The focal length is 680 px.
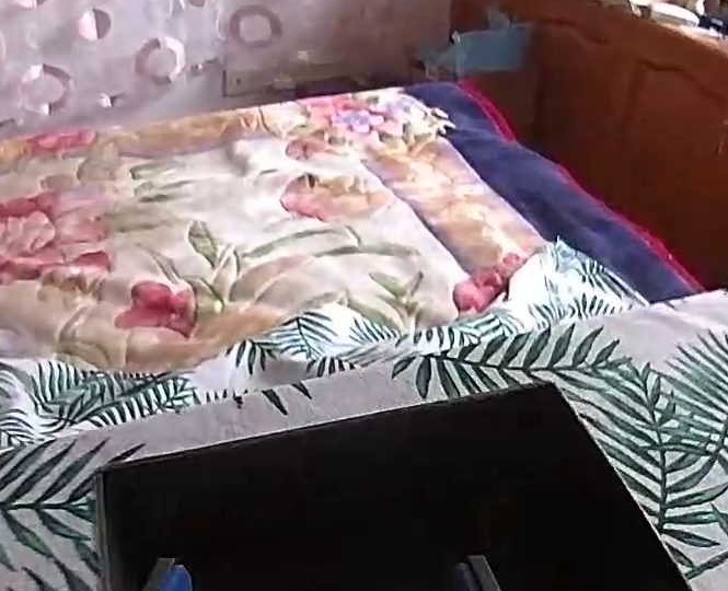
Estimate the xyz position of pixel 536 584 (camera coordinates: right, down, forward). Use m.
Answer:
(0.053, 0.084, 0.181)

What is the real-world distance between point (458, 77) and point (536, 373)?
154.2 centimetres

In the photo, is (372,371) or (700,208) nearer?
(372,371)

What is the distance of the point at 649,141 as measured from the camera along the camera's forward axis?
58.29 inches

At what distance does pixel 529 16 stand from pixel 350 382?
5.804 ft

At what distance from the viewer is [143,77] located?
180.2 centimetres

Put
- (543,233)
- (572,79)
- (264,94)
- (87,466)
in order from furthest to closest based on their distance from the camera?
(264,94), (572,79), (543,233), (87,466)

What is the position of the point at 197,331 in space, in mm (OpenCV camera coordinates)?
(-180, 37, 716)

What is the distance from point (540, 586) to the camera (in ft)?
0.593

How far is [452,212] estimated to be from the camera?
3.242 feet

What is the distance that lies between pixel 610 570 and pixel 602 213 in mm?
942

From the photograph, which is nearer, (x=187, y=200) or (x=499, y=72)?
(x=187, y=200)

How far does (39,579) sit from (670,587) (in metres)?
0.182

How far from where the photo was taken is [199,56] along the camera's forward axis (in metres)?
1.840

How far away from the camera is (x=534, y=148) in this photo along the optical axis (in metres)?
1.830

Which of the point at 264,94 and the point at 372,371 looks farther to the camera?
the point at 264,94

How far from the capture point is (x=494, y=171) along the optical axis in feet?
3.685

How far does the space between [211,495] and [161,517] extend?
1.4 centimetres

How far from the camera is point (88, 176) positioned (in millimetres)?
1043

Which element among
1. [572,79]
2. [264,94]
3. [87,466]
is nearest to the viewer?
[87,466]

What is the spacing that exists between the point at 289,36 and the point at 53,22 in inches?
26.82

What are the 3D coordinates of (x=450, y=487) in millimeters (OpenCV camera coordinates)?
(25, 53, 182)

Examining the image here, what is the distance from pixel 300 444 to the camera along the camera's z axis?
0.163 metres
